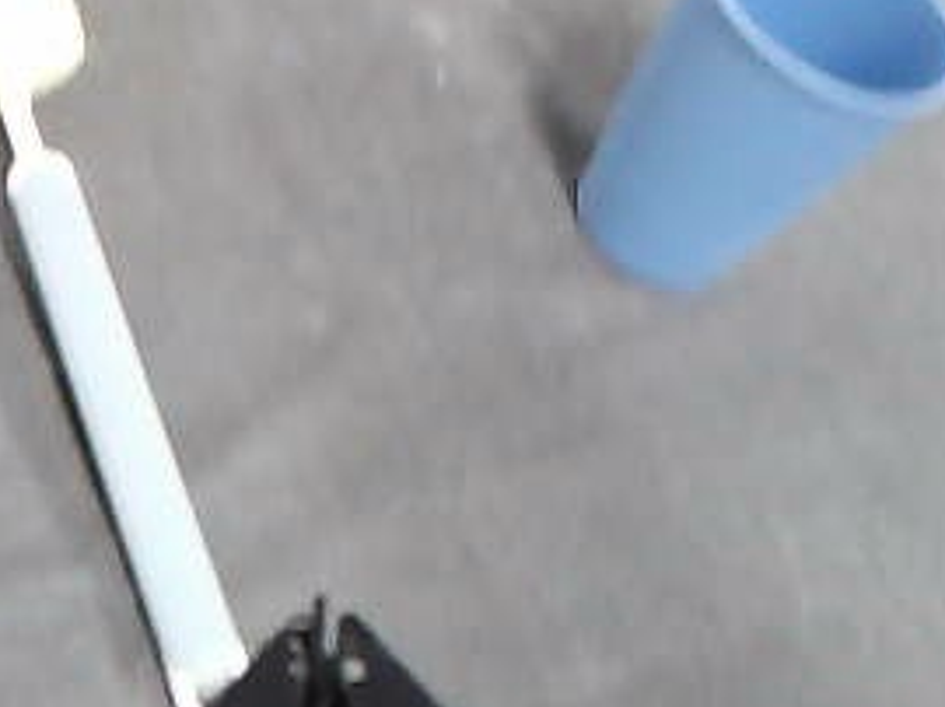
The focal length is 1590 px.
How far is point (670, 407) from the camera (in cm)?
48.5
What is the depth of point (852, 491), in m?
0.490
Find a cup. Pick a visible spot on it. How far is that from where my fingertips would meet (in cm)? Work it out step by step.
Where the fingertips would meet: at (323, 669), depth: about 13.3 cm
Cup: at (768, 89), depth: about 42.8 cm
Ahead = object depth - fingertip depth = 42.8 - 13.3 = 29.5 cm
Right of the fingertips: about 12.0 cm
Down from the fingertips: about -9.7 cm
Total distance = sqrt(ahead^2 + right^2 + down^2) = sqrt(29.5^2 + 12.0^2 + (-9.7)^2) = 33.3 cm
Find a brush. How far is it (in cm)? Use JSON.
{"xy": [89, 327], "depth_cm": 41.1}
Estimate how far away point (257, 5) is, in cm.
52.7
